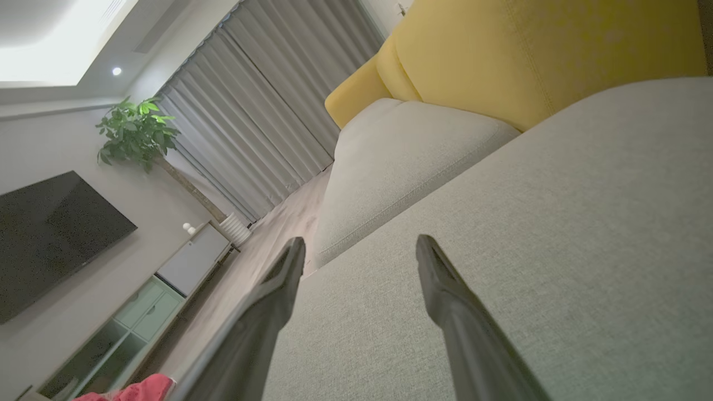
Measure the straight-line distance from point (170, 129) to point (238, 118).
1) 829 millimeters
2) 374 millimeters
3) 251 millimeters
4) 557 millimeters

1

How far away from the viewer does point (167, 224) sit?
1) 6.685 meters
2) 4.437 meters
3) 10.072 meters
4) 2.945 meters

4

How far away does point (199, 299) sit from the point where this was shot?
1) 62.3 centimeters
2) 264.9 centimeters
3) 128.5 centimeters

2

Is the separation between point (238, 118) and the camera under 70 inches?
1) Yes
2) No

2

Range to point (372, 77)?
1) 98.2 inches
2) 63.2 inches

1

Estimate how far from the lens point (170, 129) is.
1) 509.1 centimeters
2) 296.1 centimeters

2

